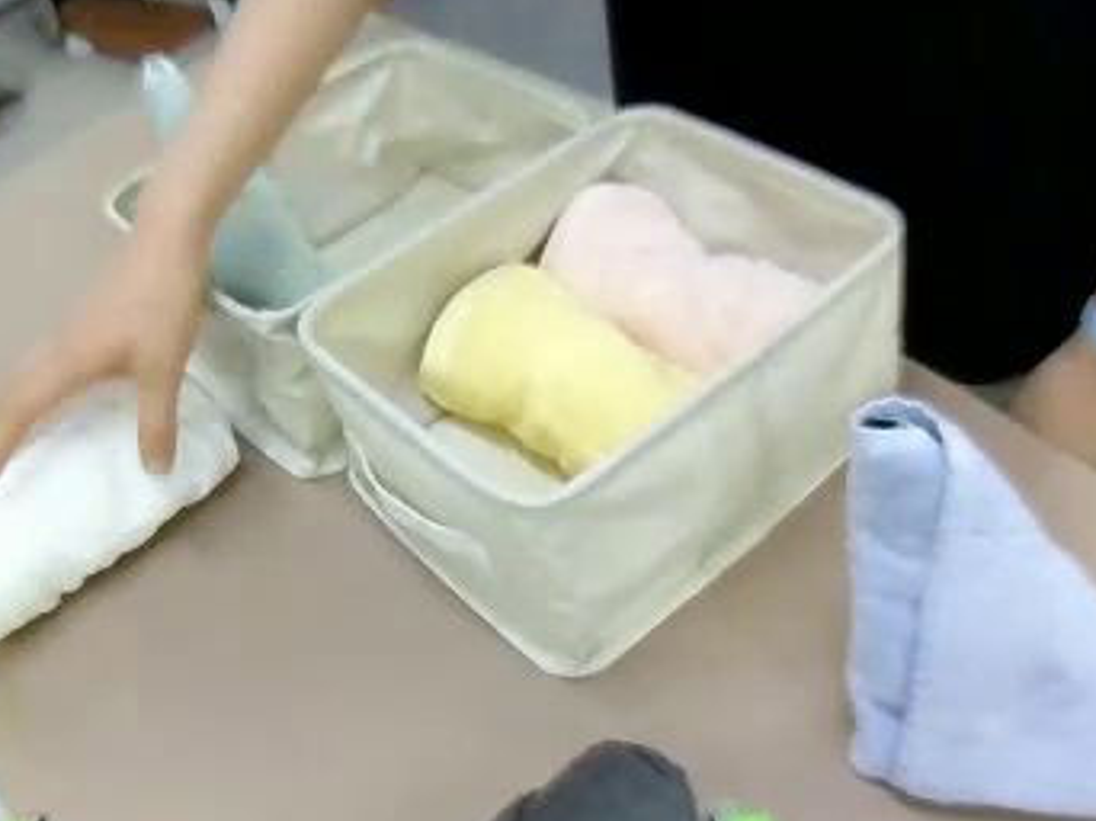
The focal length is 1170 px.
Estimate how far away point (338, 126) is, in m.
0.853
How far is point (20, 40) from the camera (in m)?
3.637
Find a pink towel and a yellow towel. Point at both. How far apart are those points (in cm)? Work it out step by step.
Pink towel: at (690, 306), depth ≈ 64.8 cm
Yellow towel: at (517, 360), depth ≈ 64.9 cm
Difference across the image ≈ 10.6 cm
Depth difference = 64.9 − 64.8 = 0.1 cm
Straight-line distance = √(difference across the image² + depth difference²) = √(10.6² + 0.1²) = 10.6 cm
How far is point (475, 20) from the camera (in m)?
2.929
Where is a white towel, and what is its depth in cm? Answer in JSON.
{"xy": [78, 505], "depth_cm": 68.5}
